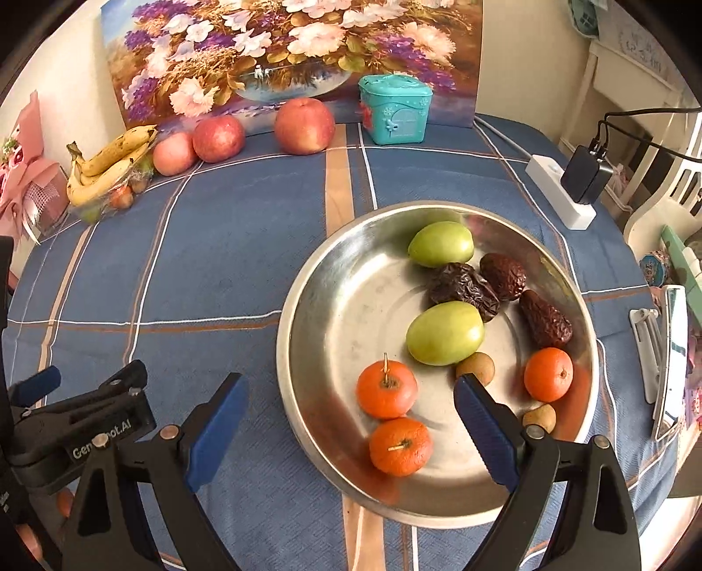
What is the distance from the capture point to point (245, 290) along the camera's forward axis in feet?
0.665

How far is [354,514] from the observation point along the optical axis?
0.127 m

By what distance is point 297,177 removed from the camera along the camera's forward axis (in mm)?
260

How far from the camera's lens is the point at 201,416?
0.073m

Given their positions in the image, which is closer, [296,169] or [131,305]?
[131,305]

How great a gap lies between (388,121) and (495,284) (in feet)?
0.735

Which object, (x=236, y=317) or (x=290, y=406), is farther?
(x=236, y=317)

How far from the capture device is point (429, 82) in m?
0.276

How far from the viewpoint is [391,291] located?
0.199 meters

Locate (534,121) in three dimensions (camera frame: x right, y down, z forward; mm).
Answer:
(365, -356, 349)

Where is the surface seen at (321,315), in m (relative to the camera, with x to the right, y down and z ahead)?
(-0.019, 0.009, 0.180)

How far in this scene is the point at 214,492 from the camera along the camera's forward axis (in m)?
0.132

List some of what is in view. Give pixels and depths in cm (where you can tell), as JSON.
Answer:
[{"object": "black plug", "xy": [566, 185], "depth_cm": 21.6}, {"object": "steel bowl", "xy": [307, 334], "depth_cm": 16.7}, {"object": "teal toy house", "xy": [395, 114], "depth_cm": 25.6}, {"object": "flower painting", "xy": [281, 48]}]

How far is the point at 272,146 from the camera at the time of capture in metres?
0.309

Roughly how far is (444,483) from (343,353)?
11.0 centimetres

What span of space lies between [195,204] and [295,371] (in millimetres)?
235

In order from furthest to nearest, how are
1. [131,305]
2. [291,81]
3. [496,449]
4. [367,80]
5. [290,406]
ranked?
[291,81] > [367,80] > [131,305] > [290,406] > [496,449]

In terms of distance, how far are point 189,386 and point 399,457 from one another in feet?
0.506
